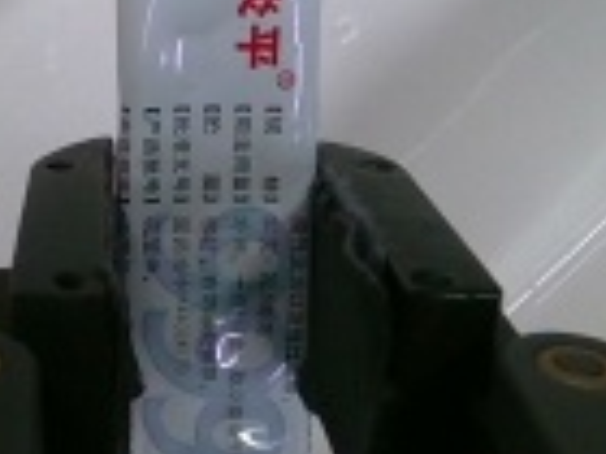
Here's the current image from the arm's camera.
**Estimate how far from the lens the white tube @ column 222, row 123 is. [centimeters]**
9.7 centimeters

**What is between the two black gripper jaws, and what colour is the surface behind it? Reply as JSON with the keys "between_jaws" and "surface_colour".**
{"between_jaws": "a shiny package with printed text", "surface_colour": "white"}

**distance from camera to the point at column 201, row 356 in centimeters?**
10.2 centimeters

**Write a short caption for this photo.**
Black gripper around a shiny printed package

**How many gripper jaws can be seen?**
Two

